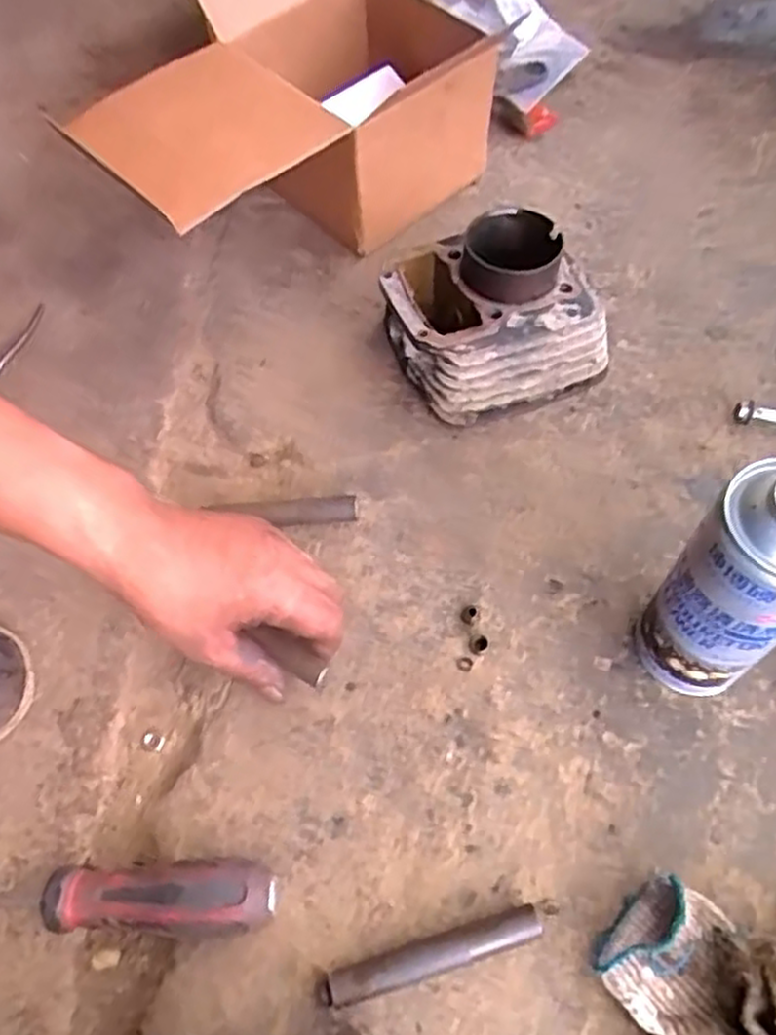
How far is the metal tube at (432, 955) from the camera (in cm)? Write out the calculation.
Opposite edges: (321, 996), (540, 916)
Physical span ≈ 11.7 cm
Span in the image = √((540 - 321)² + (996 - 916)²) = 233 px
Focal length ≈ 740 px
Depth = focal length × physical span / span in the image = 740 × 11.7 / 233 = 37.2 cm
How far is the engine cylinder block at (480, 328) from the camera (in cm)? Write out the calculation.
Opposite edges: (404, 374), (583, 273)
Physical span ≈ 15.0 cm
Span in the image = √((583 - 404)² + (374 - 273)²) = 206 px
Depth = focal length × physical span / span in the image = 740 × 15.0 / 206 = 53.9 cm
